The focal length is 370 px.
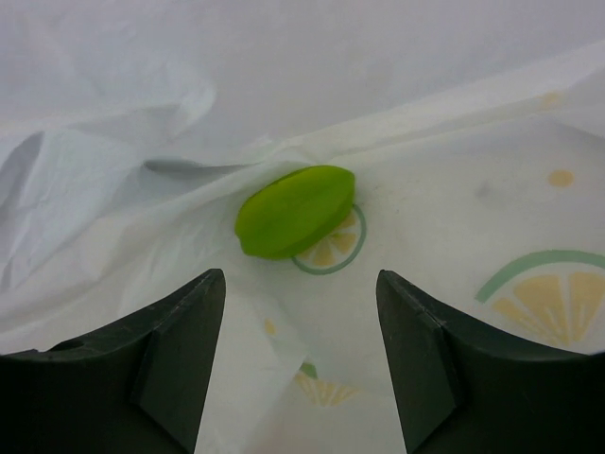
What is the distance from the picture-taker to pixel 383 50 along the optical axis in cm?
33.9

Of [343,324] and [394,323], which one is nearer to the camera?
[394,323]

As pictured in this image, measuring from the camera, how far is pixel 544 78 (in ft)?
0.82

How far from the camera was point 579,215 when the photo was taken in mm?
208

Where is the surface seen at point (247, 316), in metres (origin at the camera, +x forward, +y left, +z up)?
(0.288, 0.040, -0.070)

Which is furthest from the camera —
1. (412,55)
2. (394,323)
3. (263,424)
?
(412,55)

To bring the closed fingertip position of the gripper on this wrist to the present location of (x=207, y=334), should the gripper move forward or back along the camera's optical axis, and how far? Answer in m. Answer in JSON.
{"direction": "back", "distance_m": 0.025}

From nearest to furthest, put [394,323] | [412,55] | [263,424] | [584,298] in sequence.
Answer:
[394,323] < [584,298] < [263,424] < [412,55]

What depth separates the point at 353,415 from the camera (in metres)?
0.22

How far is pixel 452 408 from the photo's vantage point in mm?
73

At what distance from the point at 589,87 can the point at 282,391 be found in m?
0.28

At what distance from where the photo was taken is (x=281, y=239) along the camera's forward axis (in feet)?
0.89

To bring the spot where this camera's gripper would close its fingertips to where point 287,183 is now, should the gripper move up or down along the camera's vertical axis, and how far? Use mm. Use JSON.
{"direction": "up", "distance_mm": 51}

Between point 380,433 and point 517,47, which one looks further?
point 517,47

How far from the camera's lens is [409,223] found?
0.26m

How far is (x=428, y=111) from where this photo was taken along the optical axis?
0.29 m

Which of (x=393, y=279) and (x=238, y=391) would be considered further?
(x=238, y=391)

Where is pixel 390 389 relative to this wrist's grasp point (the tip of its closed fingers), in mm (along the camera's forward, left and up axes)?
(68, -54, -75)

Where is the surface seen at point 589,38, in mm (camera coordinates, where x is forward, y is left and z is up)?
(246, -193, 125)

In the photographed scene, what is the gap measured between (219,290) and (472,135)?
209mm

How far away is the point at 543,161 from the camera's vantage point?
229 mm

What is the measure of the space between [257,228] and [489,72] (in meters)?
0.21

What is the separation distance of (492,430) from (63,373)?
0.222 feet

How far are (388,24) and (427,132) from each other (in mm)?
142

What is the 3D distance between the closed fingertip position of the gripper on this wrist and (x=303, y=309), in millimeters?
124

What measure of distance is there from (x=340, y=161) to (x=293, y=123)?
0.08m

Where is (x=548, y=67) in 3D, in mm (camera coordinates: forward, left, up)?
(251, -170, 108)
